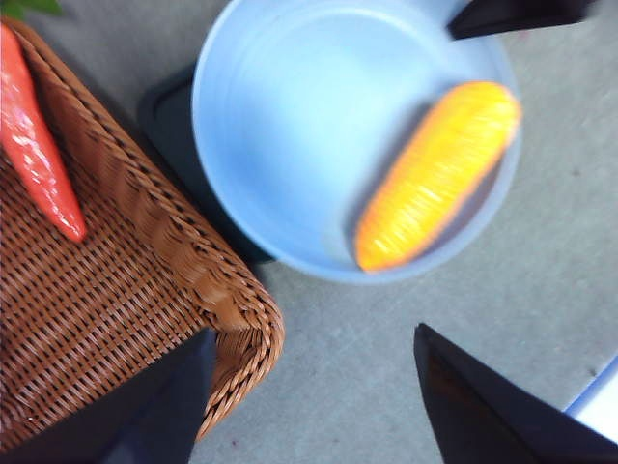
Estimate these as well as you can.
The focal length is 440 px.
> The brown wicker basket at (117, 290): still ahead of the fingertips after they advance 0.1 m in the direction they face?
Yep.
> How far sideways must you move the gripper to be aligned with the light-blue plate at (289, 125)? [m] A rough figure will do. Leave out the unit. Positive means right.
-0.02
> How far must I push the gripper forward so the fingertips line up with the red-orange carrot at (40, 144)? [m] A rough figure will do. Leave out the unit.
0.18
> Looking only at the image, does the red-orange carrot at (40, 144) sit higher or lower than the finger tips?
Higher.
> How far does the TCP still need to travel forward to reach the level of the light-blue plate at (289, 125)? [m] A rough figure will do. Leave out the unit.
0.21
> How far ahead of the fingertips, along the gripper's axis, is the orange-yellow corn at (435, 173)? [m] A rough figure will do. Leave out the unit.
0.17
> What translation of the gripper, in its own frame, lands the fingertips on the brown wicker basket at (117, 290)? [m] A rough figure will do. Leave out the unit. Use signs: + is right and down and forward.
-0.14, 0.08, 0.17
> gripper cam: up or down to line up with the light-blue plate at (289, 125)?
up
